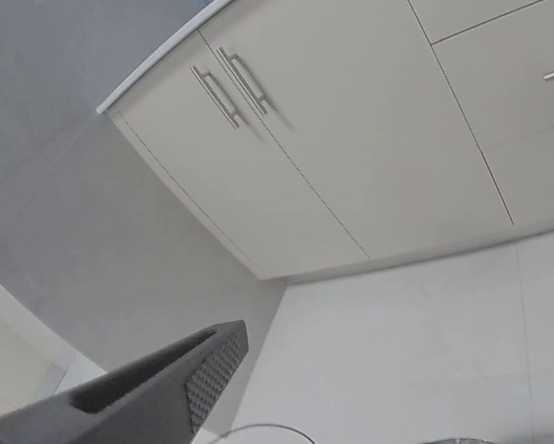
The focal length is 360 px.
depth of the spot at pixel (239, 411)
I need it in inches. 40.1in
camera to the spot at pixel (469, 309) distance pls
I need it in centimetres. 73.7cm
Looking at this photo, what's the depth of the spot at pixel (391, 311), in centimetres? 89.8cm
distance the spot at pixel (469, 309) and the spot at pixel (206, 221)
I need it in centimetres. 73.8cm
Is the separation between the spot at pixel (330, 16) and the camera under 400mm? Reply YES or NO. NO
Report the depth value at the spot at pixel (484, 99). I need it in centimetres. 49.0cm
